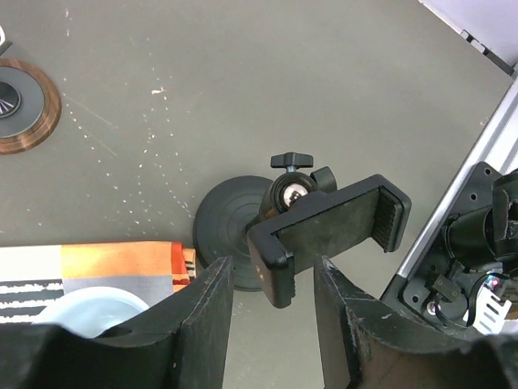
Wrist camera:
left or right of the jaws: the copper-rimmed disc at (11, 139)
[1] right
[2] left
[2]

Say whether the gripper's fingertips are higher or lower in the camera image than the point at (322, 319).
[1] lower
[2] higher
[2]

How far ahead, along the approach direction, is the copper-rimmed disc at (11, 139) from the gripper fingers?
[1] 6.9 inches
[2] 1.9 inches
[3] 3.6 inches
[1]

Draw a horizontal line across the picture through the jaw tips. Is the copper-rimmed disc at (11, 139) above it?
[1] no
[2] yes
[2]

